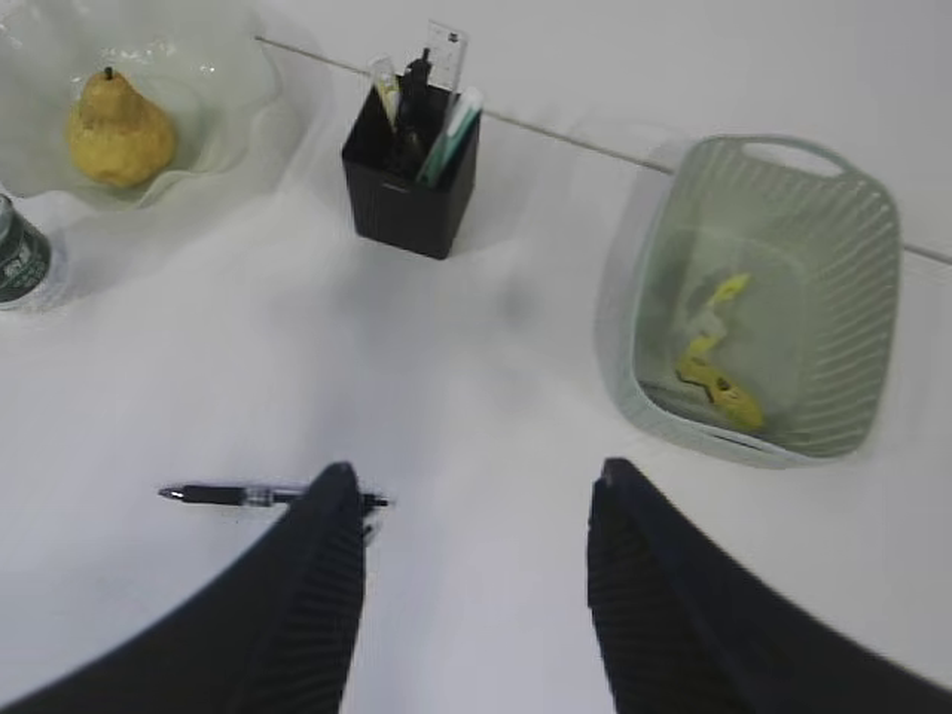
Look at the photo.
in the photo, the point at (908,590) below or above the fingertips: Below.
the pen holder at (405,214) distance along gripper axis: 16 inches.
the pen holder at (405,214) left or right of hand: Left.
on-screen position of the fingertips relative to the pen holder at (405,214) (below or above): Below.
